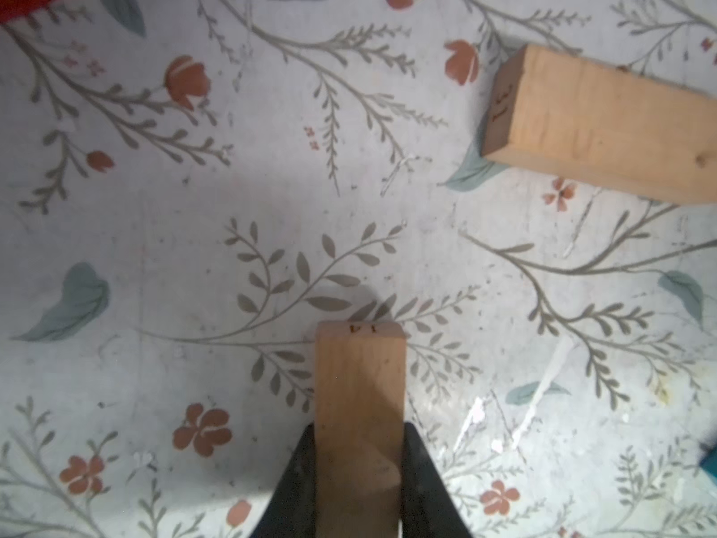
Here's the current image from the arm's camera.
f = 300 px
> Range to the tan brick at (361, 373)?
Somewhere near 3.2 in.
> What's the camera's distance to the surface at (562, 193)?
Around 3.9 in.
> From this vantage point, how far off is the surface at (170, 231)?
Depth: 3.4 in.
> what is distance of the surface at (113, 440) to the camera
Roughly 3.5 in from the viewpoint.
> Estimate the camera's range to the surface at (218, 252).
Roughly 3.4 in.
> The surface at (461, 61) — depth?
Around 3.5 in.
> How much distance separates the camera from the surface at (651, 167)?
It's about 3.4 in away.
